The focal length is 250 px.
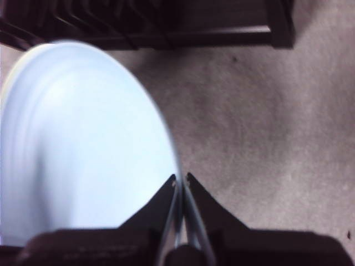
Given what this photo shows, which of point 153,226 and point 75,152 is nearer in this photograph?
point 153,226

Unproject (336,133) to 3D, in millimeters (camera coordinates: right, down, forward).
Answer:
(119, 1, 194)

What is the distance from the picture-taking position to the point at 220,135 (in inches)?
9.40

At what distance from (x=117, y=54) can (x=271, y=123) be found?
8.01 inches

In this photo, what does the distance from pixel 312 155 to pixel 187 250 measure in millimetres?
162

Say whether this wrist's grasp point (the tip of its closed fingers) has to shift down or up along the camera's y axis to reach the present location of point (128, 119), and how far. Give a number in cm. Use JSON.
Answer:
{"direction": "up", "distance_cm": 3.5}

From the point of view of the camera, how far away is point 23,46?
0.362 meters

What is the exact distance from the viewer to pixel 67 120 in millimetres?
210

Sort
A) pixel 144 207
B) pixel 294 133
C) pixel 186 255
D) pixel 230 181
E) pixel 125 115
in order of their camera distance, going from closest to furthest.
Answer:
1. pixel 186 255
2. pixel 144 207
3. pixel 125 115
4. pixel 294 133
5. pixel 230 181

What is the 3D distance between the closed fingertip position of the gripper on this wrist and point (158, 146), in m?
0.038

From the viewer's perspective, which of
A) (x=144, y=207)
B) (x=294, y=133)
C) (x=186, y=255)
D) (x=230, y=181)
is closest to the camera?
(x=186, y=255)

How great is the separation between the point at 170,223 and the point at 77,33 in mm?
293

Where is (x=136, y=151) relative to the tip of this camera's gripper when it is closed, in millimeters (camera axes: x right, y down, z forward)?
(-32, -12, 41)

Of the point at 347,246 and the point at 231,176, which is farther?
the point at 231,176

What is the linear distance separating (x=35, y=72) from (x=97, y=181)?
105 mm

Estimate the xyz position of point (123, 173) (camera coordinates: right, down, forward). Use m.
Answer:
(-0.042, 0.030, 0.182)

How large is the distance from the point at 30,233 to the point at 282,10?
0.904 ft

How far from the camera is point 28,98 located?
0.723 ft

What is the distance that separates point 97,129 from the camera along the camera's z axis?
0.193m

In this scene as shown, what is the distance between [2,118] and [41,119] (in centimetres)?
3.9

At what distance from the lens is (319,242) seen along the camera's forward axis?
2.17 inches

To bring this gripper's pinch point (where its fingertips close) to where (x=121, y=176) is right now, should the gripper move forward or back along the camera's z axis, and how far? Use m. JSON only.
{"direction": "forward", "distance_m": 0.049}

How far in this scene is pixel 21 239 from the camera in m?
0.232

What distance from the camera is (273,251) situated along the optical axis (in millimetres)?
53

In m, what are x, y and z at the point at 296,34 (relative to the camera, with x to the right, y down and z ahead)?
(0.098, -0.083, 0.213)

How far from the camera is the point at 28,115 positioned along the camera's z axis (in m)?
0.226

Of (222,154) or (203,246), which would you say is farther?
(222,154)
